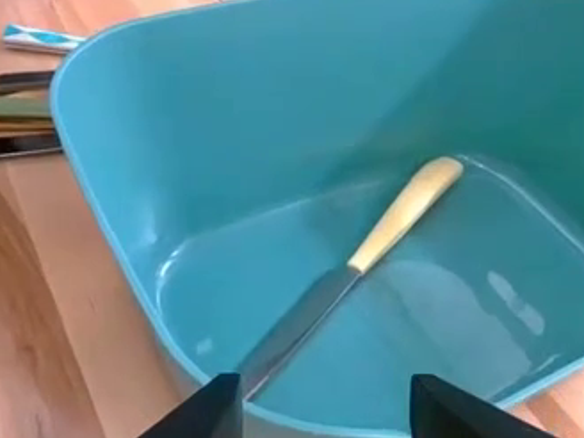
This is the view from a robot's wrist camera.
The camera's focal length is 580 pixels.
end effector lateral offset to the pale-yellow-handled knife @ (x=346, y=282) ... 0.023 m right
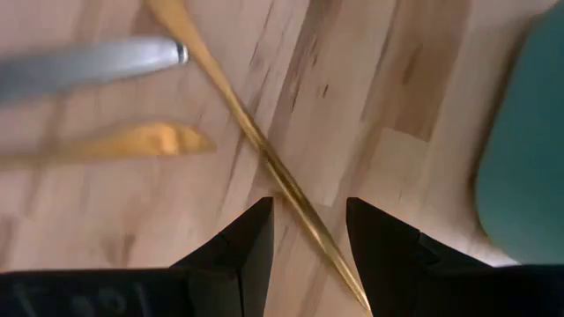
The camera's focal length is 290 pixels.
end effector lateral offset to the thin golden utensil @ (x=291, y=194) ... 0.009 m left
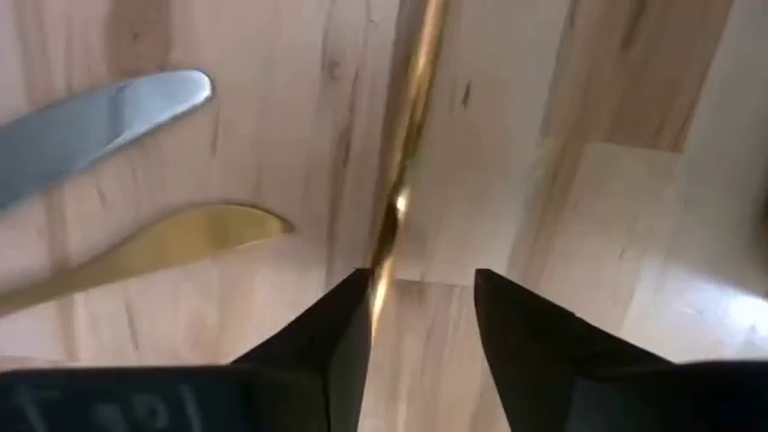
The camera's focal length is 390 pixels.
end effector lateral offset to the gold blade @ (x=168, y=245) ... 0.076 m left
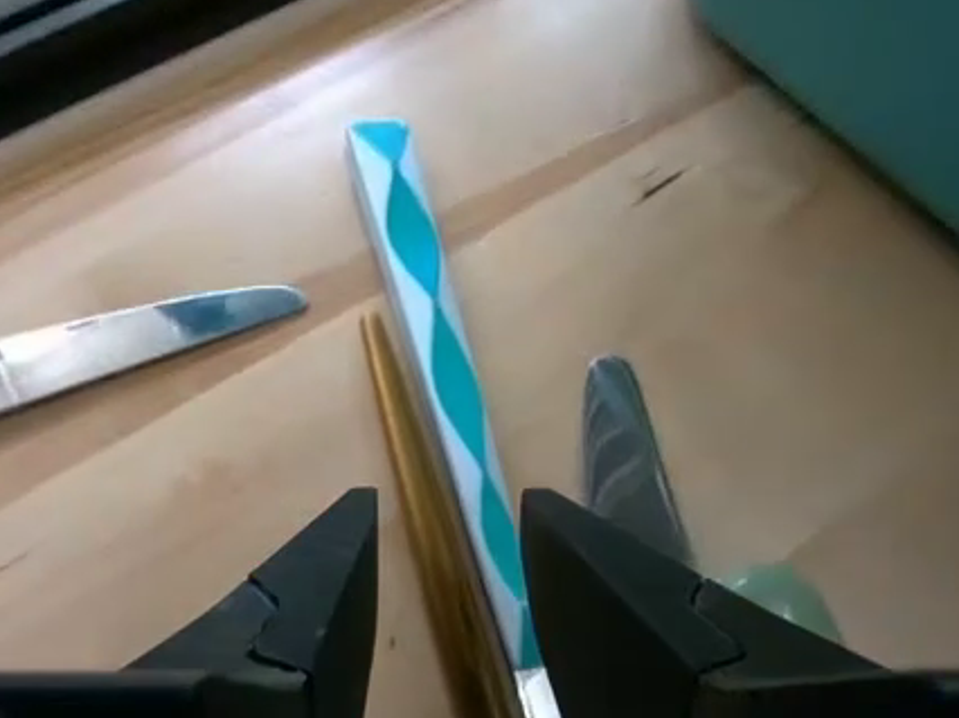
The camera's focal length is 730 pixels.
end effector lateral offset to the knife @ (x=61, y=368) ... 0.078 m left
